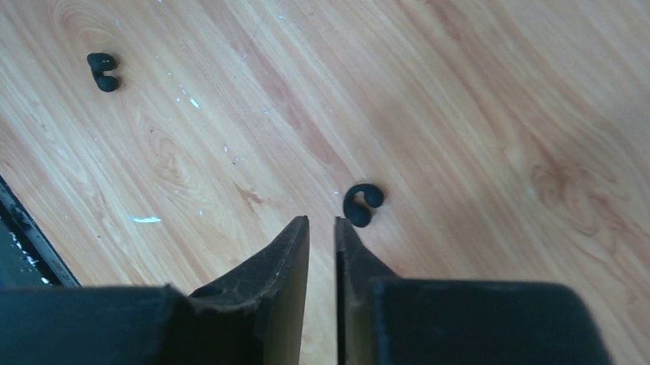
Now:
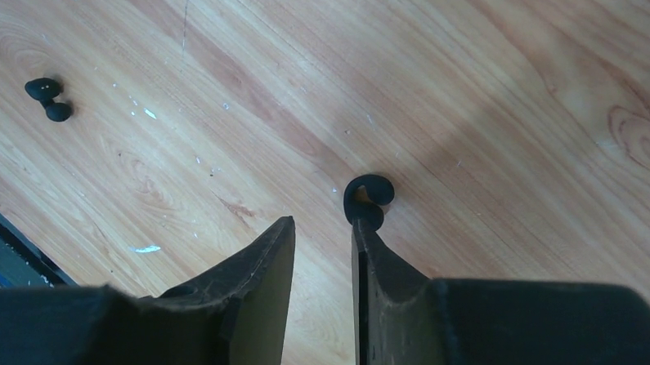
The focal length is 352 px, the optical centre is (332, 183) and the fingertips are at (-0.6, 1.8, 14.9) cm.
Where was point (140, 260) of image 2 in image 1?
[134, 228]
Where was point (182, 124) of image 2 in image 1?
[221, 117]
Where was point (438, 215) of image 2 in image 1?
[411, 224]
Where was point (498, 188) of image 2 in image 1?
[457, 209]
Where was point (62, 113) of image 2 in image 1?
[109, 86]
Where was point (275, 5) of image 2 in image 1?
[327, 48]
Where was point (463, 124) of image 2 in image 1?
[442, 159]
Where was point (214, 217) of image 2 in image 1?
[224, 199]
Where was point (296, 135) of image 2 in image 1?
[316, 144]
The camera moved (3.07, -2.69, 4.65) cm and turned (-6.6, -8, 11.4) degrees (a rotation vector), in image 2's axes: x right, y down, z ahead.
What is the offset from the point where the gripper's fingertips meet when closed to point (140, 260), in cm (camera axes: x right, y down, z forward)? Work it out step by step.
Same point in image 1: (134, 228)
Lens distortion: small
Corrected for the turn = (134, 228) rotated by (6.6, 8, -11.4) degrees = (204, 217)
Parallax in x = 204 - 140 = 64 px
Pixels from centre = 204 - 332 = -128 px
Depth = (focal length * move right - pixels from centre * move ahead) / parallax = (352 * 3.07 - (-128) * 4.65) / 64 = (1080.64 - (-595.2)) / 64 = 1675.84 / 64 = 26.2 cm
Right of the camera = (x - centre x) * depth / focal length = (140 - 332) * 26.2 / 352 = -14.3 cm
Down from the camera = (y - centre y) * depth / focal length = (260 - 183) * 26.2 / 352 = 5.7 cm
Offset = (right, down, depth) - fingertips = (-14.3, 5.7, 26.2) - (-0.6, 1.8, 14.9) = (-13.7, 3.9, 11.3) cm
Between the fingers? no
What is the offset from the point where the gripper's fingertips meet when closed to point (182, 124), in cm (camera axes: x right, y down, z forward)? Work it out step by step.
Same point in image 1: (221, 117)
Lens distortion: small
Corrected for the turn = (221, 117) rotated by (6.6, 8, -11.4) degrees = (256, 96)
Parallax in x = 256 - 182 = 74 px
Pixels from centre = 256 - 332 = -76 px
Depth = (focal length * move right - pixels from centre * move ahead) / parallax = (352 * 3.07 - (-76) * 4.65) / 74 = (1080.64 - (-353.4)) / 74 = 1434.04 / 74 = 19.4 cm
Right of the camera = (x - centre x) * depth / focal length = (182 - 332) * 19.4 / 352 = -8.3 cm
Down from the camera = (y - centre y) * depth / focal length = (124 - 183) * 19.4 / 352 = -3.3 cm
Offset = (right, down, depth) - fingertips = (-8.3, -3.3, 19.4) - (-0.6, 1.8, 14.9) = (-7.7, -5.1, 4.5) cm
Between the fingers? no
